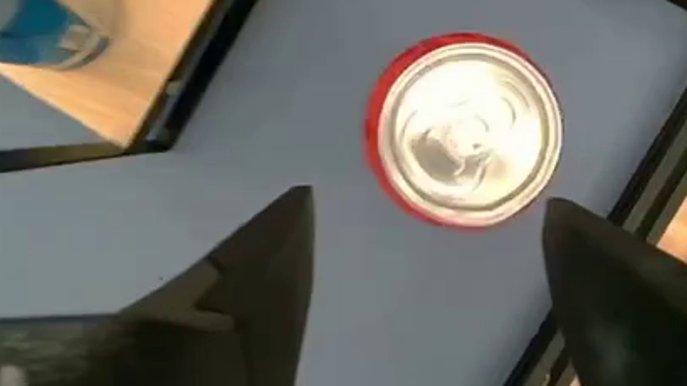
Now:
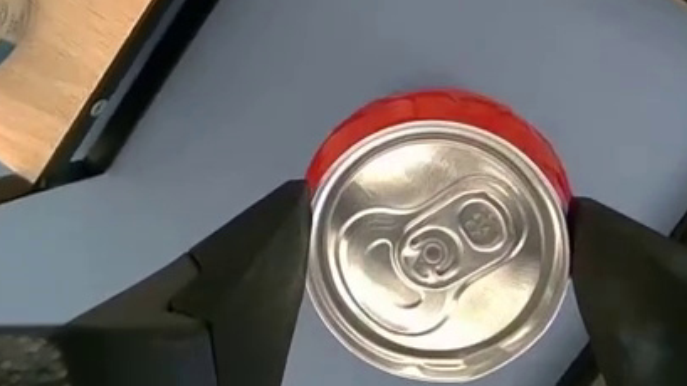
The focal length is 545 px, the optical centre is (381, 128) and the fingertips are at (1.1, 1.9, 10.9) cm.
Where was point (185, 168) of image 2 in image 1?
[240, 140]
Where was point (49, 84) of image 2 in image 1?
[135, 71]
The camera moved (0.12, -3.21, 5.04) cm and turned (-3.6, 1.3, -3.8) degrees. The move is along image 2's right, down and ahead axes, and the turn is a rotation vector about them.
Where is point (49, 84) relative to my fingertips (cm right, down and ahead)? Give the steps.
Same point in image 1: (135, 71)
Lens distortion: small
Without the rotation = (135, 71) rotated by (3.6, -1.3, 3.8) degrees = (123, 18)
Parallax in x = 123 - 49 = 74 px
Pixels from centre = 123 - 381 = -258 px
Depth = (focal length × move right - pixels from centre × move ahead) / parallax = (545 × 0.12 - (-258) × 5.04) / 74 = (65.4 - (-1300.32)) / 74 = 1365.72 / 74 = 18.5 cm
Right of the camera = (x - centre x) × depth / focal length = (49 - 381) × 18.5 / 545 = -11.3 cm
Down from the camera = (y - centre y) × depth / focal length = (84 - 128) × 18.5 / 545 = -1.5 cm
From the fingertips = (right, down, depth) - fingertips = (-11.3, -1.5, 18.5) - (1.1, 1.9, 10.9) = (-12.4, -3.4, 7.6) cm
Would the fingertips close on that exact spot? no
